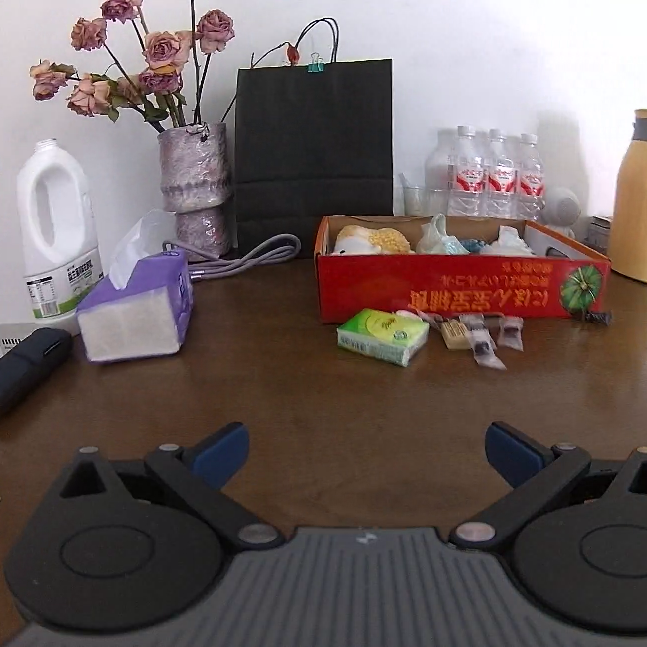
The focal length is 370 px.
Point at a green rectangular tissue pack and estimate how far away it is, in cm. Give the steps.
Pixel: (374, 333)
Opposite edges: (345, 323), (422, 345)
Size in the image = √((422 - 345)² + (345 - 323)²) = 80 px
Physical size ≈ 6.8 cm
Distance = focal length · physical size / size in the image = 370 · 6.8 / 80 = 31.4 cm
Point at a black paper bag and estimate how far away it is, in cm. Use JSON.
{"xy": [313, 136], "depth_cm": 50.8}
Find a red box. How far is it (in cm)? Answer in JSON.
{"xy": [559, 279], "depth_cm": 35.3}
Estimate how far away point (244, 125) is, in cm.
49.0
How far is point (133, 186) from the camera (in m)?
0.608
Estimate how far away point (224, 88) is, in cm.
54.2
